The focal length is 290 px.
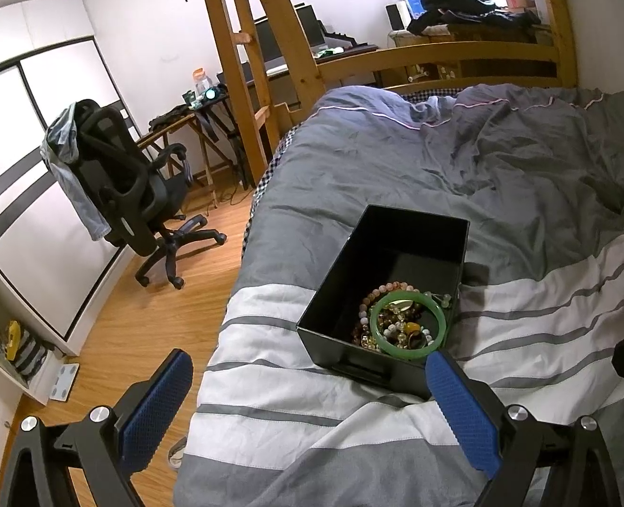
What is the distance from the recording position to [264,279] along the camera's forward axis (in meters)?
0.332

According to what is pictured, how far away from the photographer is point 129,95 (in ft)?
6.421

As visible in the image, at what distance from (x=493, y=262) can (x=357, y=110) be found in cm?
47.4

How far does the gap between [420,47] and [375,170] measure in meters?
0.690

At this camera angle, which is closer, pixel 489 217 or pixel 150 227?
pixel 489 217

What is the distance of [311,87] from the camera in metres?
0.895

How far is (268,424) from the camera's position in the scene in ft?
0.680

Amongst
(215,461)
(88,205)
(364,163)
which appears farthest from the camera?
(88,205)

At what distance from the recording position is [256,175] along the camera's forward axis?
80.4 cm

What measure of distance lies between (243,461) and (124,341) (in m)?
1.444

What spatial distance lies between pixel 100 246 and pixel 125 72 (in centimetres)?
154.9

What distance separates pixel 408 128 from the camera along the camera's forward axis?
0.606 m

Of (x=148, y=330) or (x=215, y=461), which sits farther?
(x=148, y=330)

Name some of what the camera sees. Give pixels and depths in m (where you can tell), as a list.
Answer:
- green bangle [408,326]
- office chair [133,185]: 1.178 m
- black open box [427,235]: 0.314 m

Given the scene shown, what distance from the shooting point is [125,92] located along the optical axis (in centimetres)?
193.2

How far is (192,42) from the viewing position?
5.609ft

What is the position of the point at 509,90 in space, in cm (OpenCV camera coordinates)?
(55.5, -47.4, 59.6)

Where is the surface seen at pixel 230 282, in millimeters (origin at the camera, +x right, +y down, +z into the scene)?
(-379, 134, 1325)
